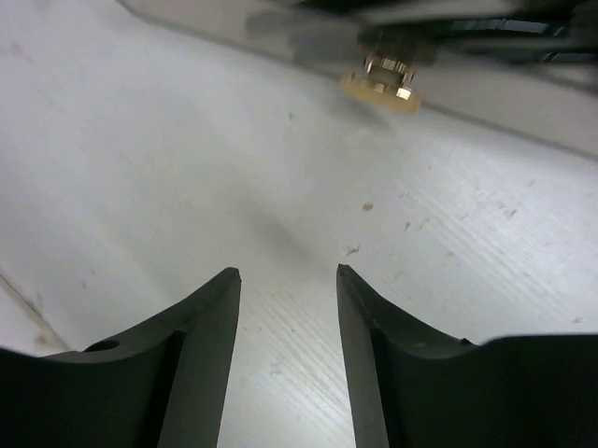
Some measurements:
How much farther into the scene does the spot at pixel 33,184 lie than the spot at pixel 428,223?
~0.04 meters.
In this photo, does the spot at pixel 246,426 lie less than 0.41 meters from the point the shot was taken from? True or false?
True.
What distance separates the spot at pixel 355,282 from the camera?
~0.12 meters.
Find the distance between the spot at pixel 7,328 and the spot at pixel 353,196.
~0.25 meters.
